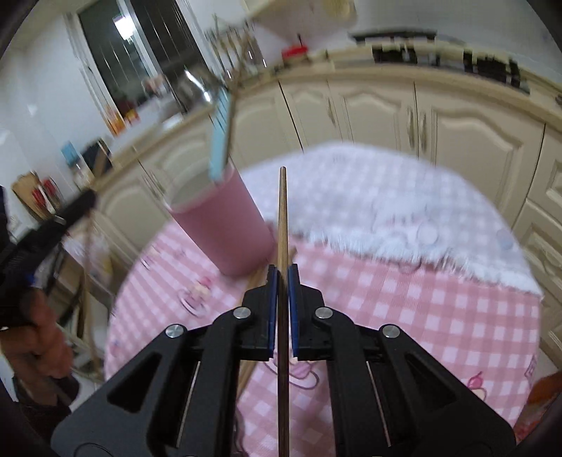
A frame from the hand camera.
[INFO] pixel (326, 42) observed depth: 46 inches
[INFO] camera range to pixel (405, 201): 9 inches
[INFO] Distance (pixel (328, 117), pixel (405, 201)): 32 inches
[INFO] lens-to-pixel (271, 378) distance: 6 inches
